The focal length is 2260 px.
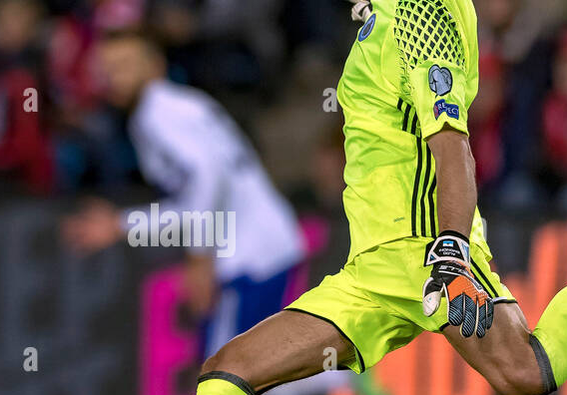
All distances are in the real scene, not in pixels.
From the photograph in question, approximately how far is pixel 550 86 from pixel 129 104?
4.27 meters

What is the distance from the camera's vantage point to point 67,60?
1589 centimetres

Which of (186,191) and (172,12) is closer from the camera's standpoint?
(186,191)

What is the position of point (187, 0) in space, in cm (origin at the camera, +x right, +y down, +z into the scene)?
(-68, -138, 1584)

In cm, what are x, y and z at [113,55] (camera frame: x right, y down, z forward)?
(-85, -71, 1133)

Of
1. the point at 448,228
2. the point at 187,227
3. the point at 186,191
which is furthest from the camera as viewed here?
the point at 187,227

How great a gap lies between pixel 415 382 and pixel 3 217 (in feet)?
9.38

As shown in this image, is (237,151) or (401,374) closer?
(237,151)

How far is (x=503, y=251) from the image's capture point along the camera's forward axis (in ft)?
45.8

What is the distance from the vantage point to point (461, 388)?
13968 millimetres

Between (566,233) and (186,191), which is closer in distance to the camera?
(186,191)

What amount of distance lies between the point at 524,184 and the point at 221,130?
383 centimetres

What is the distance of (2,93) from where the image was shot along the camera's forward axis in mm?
15463

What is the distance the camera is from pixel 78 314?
563 inches

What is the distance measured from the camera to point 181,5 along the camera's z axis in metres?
15.8

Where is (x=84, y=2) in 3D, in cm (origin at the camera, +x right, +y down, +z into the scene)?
(-143, -140, 1618)

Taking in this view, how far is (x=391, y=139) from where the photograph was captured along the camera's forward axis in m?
7.66

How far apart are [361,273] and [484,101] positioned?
24.0 ft

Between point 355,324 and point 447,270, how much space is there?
0.46m

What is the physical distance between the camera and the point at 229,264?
1203cm

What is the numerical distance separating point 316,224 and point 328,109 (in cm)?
138

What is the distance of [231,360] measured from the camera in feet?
24.8

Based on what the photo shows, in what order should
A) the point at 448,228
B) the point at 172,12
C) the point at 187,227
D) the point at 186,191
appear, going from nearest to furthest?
the point at 448,228
the point at 186,191
the point at 187,227
the point at 172,12
